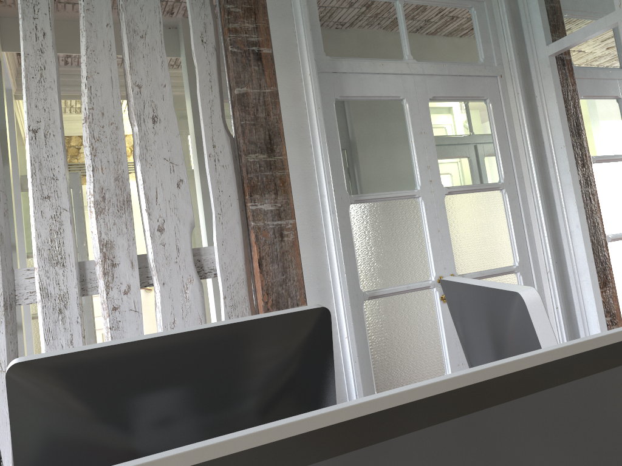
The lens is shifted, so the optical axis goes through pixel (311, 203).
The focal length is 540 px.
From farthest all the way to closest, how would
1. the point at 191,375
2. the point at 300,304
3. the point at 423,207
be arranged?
the point at 423,207
the point at 300,304
the point at 191,375

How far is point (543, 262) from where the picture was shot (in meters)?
2.63

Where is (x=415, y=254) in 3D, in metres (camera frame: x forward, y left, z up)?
(2.40, -0.46, -0.23)

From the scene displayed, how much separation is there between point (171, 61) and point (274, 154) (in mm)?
2517

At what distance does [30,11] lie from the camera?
1.87 m

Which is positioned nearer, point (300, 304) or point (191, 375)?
point (191, 375)

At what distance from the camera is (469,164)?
261 cm

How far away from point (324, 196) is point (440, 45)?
1.06 meters

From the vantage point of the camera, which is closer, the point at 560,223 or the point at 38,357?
the point at 38,357

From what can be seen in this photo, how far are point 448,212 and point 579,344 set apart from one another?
2207 millimetres

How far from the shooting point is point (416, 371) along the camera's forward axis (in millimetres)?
2310

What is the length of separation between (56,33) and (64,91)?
768mm

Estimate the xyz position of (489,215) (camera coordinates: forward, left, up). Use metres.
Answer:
(2.61, -0.87, -0.06)

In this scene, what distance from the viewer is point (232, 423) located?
82 cm

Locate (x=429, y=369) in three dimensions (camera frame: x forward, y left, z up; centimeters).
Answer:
(234, -52, -72)

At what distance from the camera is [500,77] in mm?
2743

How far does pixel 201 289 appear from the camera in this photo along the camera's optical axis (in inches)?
77.6

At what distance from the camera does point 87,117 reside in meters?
1.90

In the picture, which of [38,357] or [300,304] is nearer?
[38,357]

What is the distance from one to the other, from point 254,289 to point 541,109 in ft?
5.68

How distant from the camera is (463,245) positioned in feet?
8.25

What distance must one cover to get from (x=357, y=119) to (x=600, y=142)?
1.56 meters

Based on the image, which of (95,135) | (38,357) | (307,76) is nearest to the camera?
(38,357)
